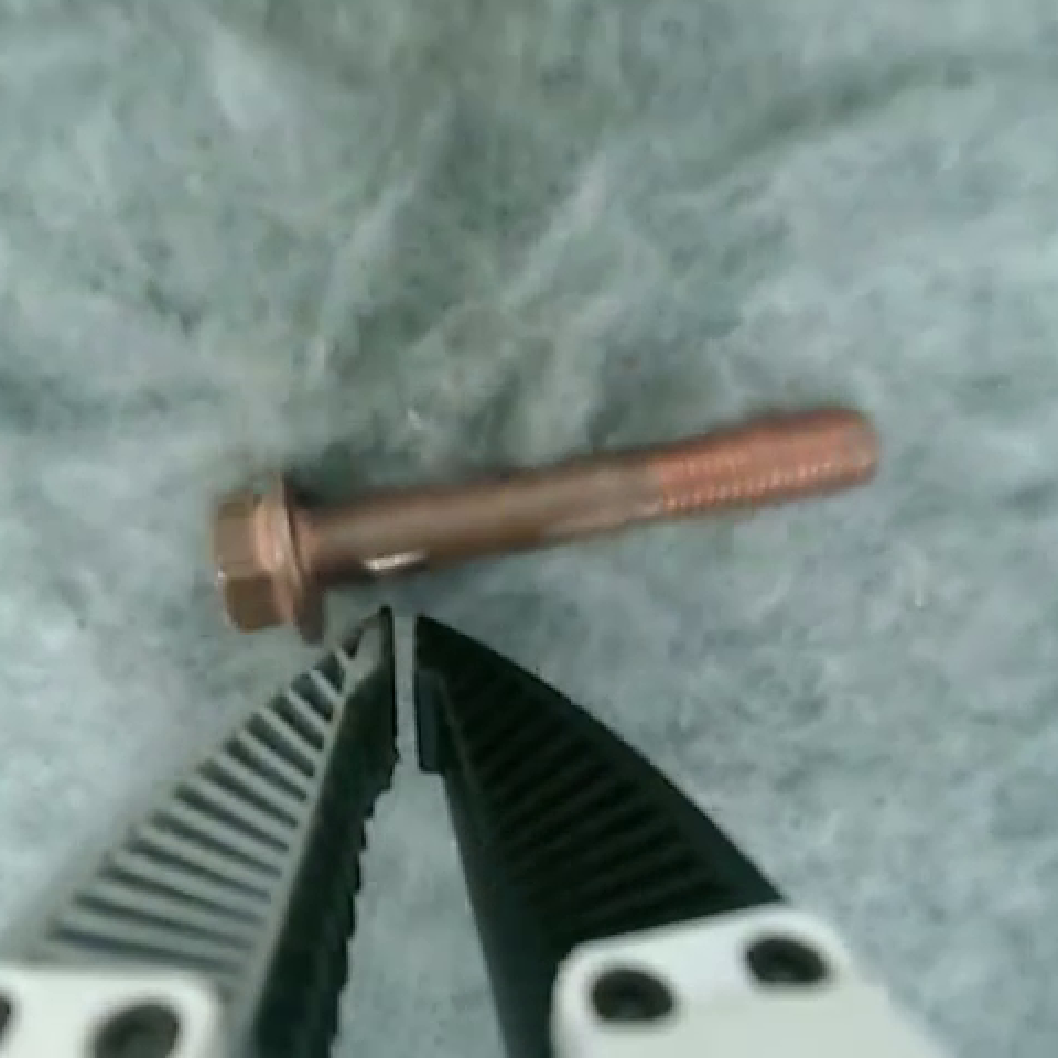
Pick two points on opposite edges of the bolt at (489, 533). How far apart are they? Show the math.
Physical span ≈ 7.3 cm
Endpoints: (214, 567), (841, 490)
Span in pixels = √((841 − 214)² + (567 − 490)²) = 632 px
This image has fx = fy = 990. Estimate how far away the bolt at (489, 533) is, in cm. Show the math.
Distance from the camera = focal length × physical span / span in pixels = 990 × 7.3 / 632 = 11.4 cm
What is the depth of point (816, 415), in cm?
11.3
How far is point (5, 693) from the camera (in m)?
0.12
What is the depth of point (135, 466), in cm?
11.4
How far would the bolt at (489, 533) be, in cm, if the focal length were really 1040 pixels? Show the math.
Distance from the camera = focal length × physical span / span in pixels = 1040 × 7.3 / 632 = 12.0 cm
